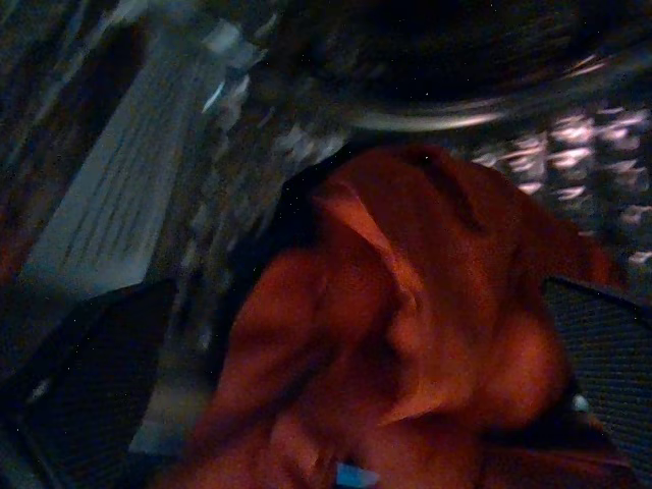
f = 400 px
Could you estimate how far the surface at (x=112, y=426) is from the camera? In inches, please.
I'd say 2.8 in.

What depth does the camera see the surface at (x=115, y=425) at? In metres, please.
Somewhere near 0.071 m.

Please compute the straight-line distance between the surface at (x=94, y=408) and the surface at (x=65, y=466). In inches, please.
Close to 0.3 in.

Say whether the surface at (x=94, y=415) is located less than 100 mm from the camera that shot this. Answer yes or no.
Yes.

